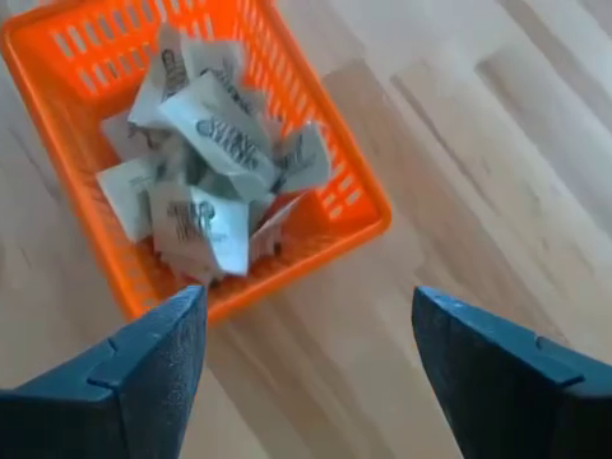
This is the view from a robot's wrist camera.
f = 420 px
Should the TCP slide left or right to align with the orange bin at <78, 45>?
left

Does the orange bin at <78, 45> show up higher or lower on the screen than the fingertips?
higher

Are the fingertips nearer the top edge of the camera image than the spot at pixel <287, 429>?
yes

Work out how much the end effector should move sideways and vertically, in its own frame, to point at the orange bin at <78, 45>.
10 cm left, 7 cm up

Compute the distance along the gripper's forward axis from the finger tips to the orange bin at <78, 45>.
12 cm

